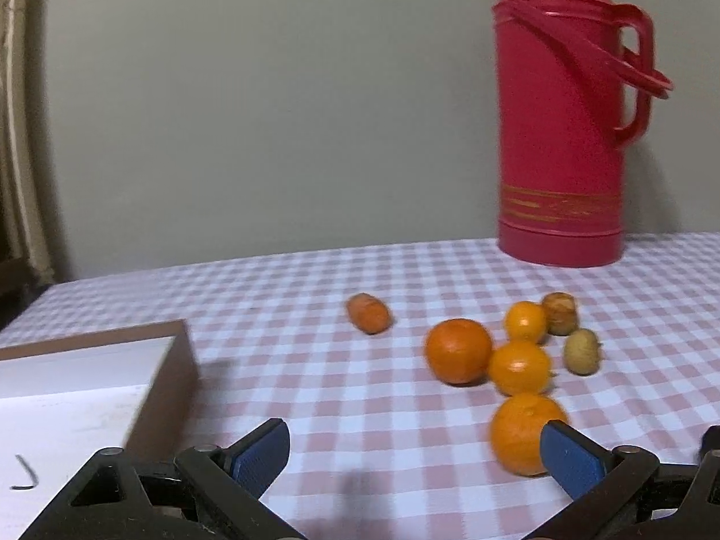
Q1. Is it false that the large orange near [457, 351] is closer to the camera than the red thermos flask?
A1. No

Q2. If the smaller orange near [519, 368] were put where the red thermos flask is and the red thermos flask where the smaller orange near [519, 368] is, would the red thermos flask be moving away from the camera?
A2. No

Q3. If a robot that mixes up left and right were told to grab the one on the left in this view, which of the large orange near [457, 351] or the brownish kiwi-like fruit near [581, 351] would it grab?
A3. The brownish kiwi-like fruit

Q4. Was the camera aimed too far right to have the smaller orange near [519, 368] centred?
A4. No

